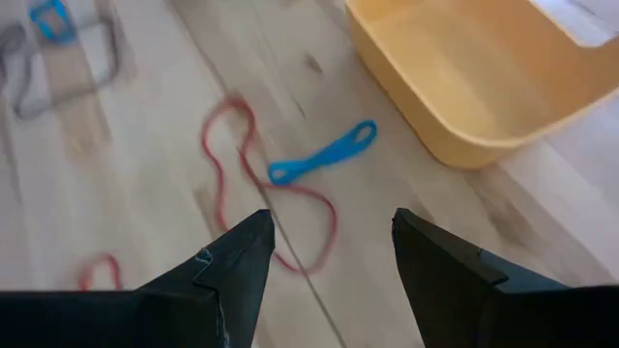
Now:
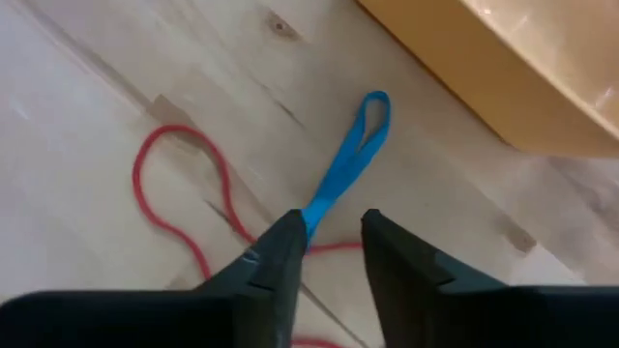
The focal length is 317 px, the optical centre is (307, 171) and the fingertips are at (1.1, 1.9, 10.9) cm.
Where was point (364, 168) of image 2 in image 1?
[341, 157]
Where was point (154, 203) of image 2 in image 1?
[209, 142]
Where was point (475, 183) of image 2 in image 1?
[408, 182]
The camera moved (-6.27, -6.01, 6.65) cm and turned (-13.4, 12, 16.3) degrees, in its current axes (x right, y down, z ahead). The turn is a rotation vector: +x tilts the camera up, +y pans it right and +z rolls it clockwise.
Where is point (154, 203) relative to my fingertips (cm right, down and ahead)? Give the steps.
Same point in image 1: (209, 142)
Lens distortion: small
With the camera's turn undone = (209, 142) rotated by (13.4, -12, -16.3) degrees = (108, 102)
Parallax in y = 102 - 203 = -101 px
Pixels from centre = 102 - 171 = -69 px
Depth = (focal length * move down - pixels from centre * move ahead) / parallax = (317 * (-6.01) - (-69) * 6.65) / (-101) = (-1905.17 - (-458.85)) / (-101) = -1446.32 / (-101) = 14.3 cm
Right of the camera = (x - centre x) * depth / focal length = (154 - 307) * 14.3 / 317 = -6.9 cm
Down from the camera = (y - centre y) * depth / focal length = (203 - 171) * 14.3 / 317 = 1.4 cm
From the fingertips = (right, down, depth) - fingertips = (-6.9, 1.4, 14.3) - (1.1, 1.9, 10.9) = (-8.0, -0.5, 3.4) cm
Between the fingers? no
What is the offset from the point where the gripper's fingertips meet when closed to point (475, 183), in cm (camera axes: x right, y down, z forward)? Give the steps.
Same point in image 1: (408, 182)
Lens distortion: small
With the camera's turn undone = (408, 182) rotated by (13.4, -12, -16.3) degrees = (329, 90)
Parallax in x = 329 - 475 = -146 px
Pixels from centre = 329 - 307 = 22 px
Depth = (focal length * move right - pixels from centre * move ahead) / parallax = (317 * (-6.27) - 22 * 6.65) / (-146) = (-1987.59 - 146.3) / (-146) = -2133.89 / (-146) = 14.6 cm
Right of the camera = (x - centre x) * depth / focal length = (475 - 307) * 14.6 / 317 = 7.7 cm
Down from the camera = (y - centre y) * depth / focal length = (183 - 171) * 14.6 / 317 = 0.6 cm
From the fingertips = (right, down, depth) - fingertips = (7.7, 0.6, 14.6) - (1.1, 1.9, 10.9) = (6.6, -1.3, 3.7) cm
Between the fingers? no
